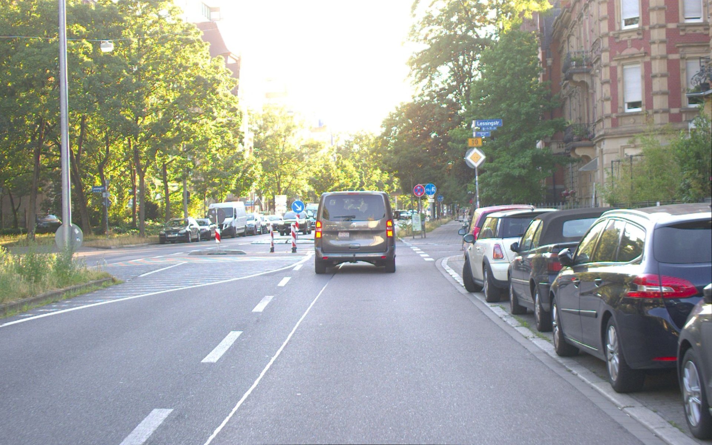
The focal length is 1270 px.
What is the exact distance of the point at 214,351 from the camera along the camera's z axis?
13.9 metres

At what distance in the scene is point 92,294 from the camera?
74.2 feet

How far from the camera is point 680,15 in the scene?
176 ft

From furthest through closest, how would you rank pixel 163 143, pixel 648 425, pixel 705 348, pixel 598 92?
pixel 163 143 > pixel 598 92 > pixel 648 425 > pixel 705 348

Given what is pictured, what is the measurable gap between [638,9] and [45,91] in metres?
29.3

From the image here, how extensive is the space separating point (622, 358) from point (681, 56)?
1801 inches

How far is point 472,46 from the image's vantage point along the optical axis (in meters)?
73.0

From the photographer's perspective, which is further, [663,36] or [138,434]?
[663,36]

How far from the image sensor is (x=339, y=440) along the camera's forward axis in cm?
852

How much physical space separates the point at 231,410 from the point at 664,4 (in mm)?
47241

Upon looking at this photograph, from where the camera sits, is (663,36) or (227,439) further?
(663,36)

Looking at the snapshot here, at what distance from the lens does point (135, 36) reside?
2628 inches

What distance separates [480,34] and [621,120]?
18.5m

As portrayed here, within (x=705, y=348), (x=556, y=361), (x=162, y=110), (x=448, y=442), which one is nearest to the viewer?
(x=705, y=348)

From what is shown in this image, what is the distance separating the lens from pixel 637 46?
5506 centimetres

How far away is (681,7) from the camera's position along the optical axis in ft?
176

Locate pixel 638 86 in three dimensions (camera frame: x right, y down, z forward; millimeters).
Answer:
(12403, -5679, 55368)

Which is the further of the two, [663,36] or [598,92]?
[598,92]

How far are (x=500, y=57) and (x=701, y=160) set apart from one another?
42.8m

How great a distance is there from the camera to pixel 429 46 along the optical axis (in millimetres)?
79302

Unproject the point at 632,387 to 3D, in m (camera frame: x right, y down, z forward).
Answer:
(2.16, 1.30, 9.84)

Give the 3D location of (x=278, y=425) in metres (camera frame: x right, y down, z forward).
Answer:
(-0.54, 1.49, 9.20)

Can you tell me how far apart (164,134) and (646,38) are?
28634mm
